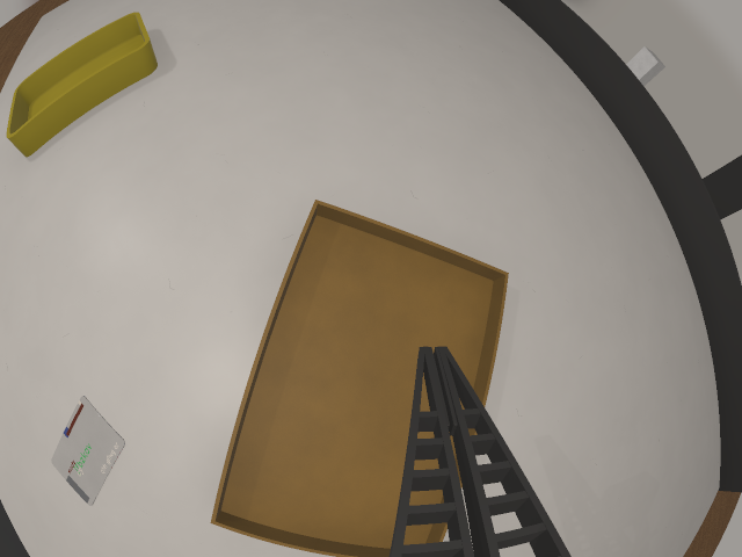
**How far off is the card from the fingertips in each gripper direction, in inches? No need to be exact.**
10 in to the left, 5 in down, 0 in back

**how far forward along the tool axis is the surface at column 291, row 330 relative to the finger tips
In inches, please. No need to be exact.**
4 in

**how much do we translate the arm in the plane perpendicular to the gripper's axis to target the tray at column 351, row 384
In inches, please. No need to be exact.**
1 in to the left, 4 in down

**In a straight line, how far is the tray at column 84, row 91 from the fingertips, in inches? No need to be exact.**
16 in

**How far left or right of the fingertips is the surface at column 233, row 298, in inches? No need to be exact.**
5 in to the left

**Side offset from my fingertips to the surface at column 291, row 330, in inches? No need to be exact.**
3 in to the left

